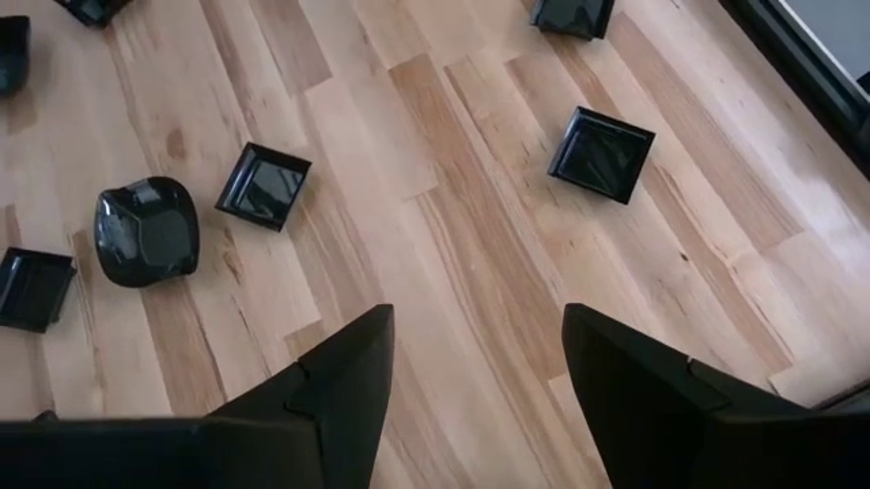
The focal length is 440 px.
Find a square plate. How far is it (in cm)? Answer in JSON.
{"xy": [37, 273], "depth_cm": 36.0}
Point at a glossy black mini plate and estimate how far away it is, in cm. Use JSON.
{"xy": [267, 178], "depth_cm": 35.8}
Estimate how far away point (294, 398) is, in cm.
6.1
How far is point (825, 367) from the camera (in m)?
0.292
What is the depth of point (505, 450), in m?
0.301
